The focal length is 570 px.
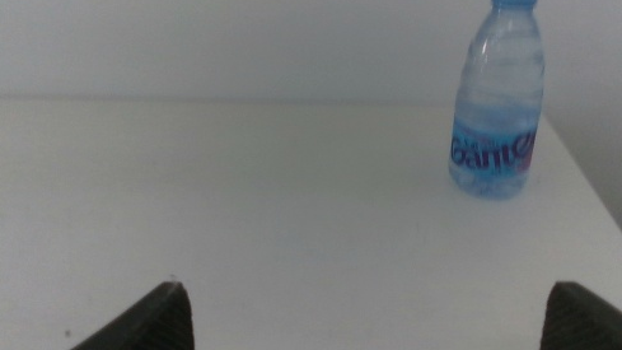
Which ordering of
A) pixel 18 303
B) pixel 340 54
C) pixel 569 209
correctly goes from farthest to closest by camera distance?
1. pixel 340 54
2. pixel 569 209
3. pixel 18 303

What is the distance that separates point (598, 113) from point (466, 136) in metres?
0.28

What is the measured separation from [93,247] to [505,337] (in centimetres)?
28.1

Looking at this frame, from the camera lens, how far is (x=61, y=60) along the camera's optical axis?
0.63 metres

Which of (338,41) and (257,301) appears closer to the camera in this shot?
(257,301)

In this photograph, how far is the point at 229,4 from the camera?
23.26 inches

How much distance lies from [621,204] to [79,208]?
602 millimetres

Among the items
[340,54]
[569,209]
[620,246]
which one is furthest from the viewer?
[340,54]

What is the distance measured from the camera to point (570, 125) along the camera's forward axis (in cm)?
64.1

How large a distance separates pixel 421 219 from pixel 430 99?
233 millimetres

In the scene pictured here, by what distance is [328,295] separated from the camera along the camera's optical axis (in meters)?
0.37

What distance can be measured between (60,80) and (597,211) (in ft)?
1.81

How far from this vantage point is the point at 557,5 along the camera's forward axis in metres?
0.58

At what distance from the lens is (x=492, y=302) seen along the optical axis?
1.181 ft

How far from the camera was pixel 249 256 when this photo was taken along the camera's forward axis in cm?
40.0

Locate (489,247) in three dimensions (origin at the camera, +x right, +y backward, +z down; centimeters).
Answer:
(12.7, -40.8, 5.2)

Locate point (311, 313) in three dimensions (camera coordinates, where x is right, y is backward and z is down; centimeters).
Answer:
(0.0, -35.3, 8.5)

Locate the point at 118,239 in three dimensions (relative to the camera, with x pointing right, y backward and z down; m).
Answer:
(-0.138, -0.418, 0.047)

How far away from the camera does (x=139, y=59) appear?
62.4 cm

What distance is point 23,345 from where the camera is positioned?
333mm

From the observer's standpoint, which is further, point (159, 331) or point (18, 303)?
point (18, 303)

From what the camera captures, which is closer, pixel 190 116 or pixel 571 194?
pixel 571 194

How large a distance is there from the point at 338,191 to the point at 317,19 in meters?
0.21
